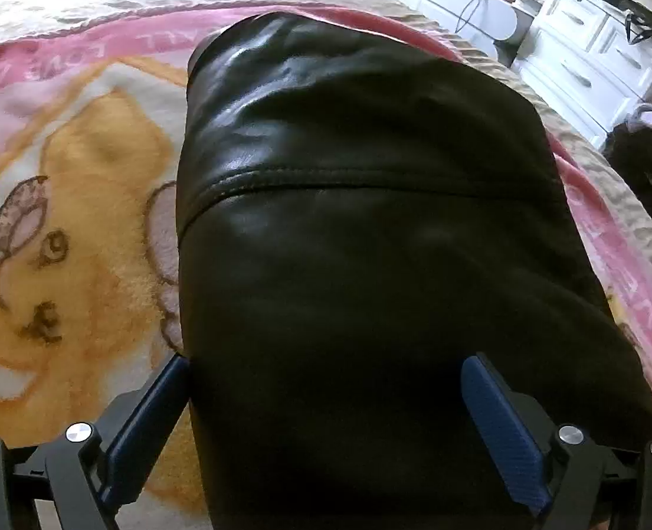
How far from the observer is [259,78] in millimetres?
155

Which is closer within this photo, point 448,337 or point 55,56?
point 448,337

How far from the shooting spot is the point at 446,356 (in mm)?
110

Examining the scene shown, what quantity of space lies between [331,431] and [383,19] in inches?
24.56

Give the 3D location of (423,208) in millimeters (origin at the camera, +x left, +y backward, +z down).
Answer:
(-37, -133, -21)

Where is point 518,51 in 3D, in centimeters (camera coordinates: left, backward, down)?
(-79.2, -115.5, -87.9)

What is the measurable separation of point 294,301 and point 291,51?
5.17 inches

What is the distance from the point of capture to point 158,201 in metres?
0.224

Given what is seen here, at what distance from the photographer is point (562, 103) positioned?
105.2cm

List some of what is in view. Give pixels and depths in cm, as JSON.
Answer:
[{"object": "white dresser", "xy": [603, 59], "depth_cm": 84.1}, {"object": "pink cartoon-bear blanket", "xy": [29, 241], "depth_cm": 18.0}, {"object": "black leather jacket", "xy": [360, 217], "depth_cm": 12.5}]

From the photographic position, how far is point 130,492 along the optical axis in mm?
62

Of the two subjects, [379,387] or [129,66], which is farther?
[129,66]

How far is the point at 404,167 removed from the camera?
0.138m

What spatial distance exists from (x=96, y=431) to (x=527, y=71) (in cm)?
161.0

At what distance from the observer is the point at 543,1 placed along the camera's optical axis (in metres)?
1.002

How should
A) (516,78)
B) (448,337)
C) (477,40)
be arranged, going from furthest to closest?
1. (477,40)
2. (516,78)
3. (448,337)

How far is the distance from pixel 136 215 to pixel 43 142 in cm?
14.3

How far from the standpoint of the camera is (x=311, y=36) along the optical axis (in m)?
0.166
